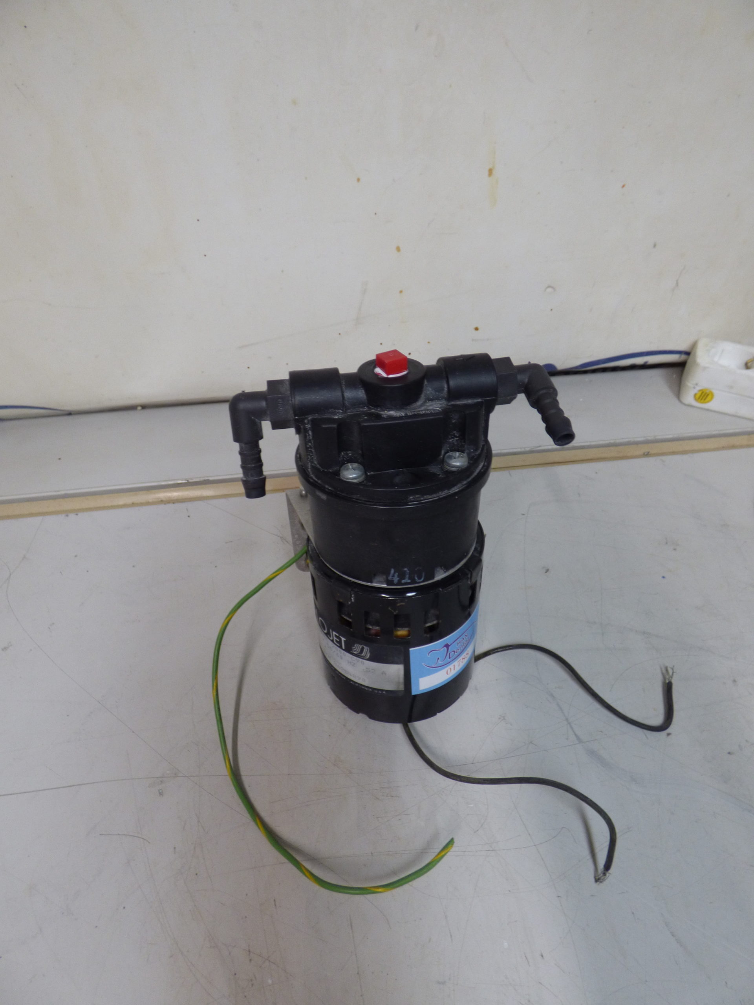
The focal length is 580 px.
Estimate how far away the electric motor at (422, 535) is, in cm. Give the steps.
Edges: (396, 350), (396, 722)
True size ≈ 17.8 cm
Size in the image = 722 - 350 = 372 px
Depth = focal length · true size / size in the image = 580 · 17.8 / 372 = 27.8 cm
